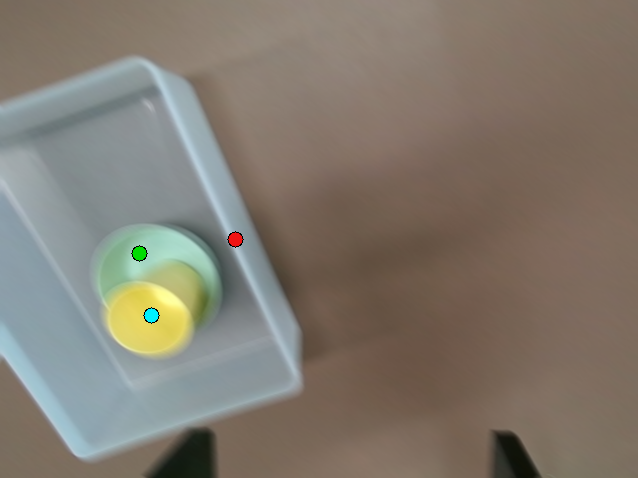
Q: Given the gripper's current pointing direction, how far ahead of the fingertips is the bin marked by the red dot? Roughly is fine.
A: 25 cm
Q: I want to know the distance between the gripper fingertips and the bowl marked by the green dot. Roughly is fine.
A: 43 cm
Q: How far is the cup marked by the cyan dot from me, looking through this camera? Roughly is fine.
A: 46 cm
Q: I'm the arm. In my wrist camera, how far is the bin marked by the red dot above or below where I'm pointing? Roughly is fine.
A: 6 cm up
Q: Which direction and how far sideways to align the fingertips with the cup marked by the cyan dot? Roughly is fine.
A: 22 cm left
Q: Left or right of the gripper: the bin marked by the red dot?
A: left
